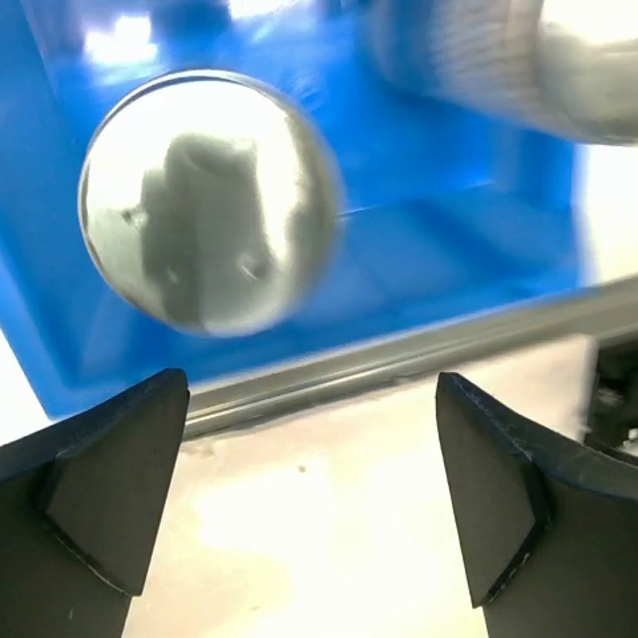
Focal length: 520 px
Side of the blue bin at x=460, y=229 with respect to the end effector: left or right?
right
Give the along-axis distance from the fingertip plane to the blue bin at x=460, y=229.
10.6 centimeters
